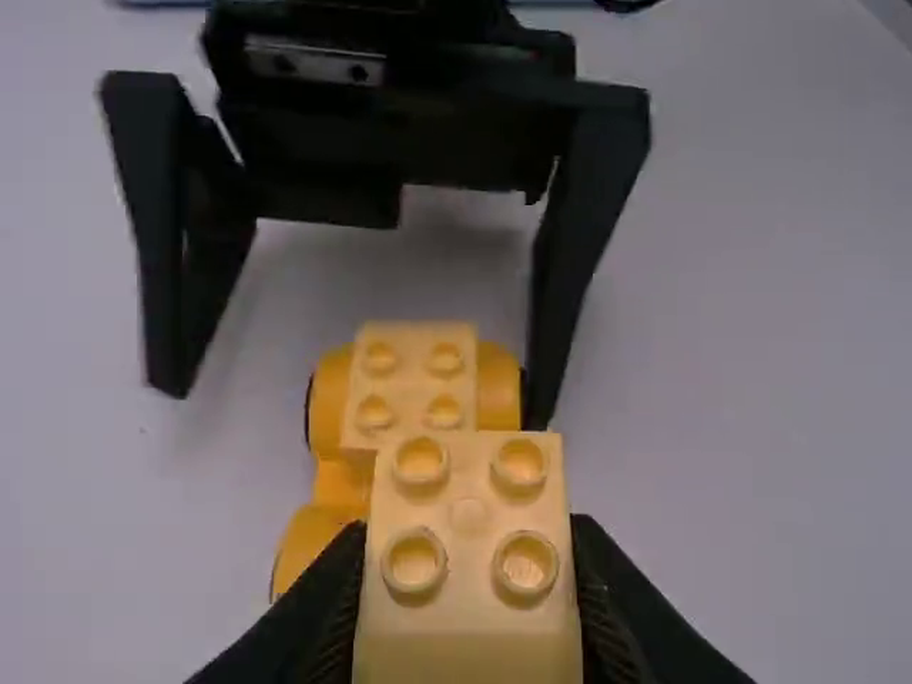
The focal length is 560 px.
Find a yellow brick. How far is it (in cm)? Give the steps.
Position in the image: (470, 584)
Edges: (365, 557), (572, 557)
Size in the image = 572 - 365 = 207 px
Physical size ≈ 3.0 cm
Depth = focal length * physical size / size in the image = 560 * 3.0 / 207 = 8.1 cm
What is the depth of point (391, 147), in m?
0.166
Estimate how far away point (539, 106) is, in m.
0.140
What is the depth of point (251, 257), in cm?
22.1
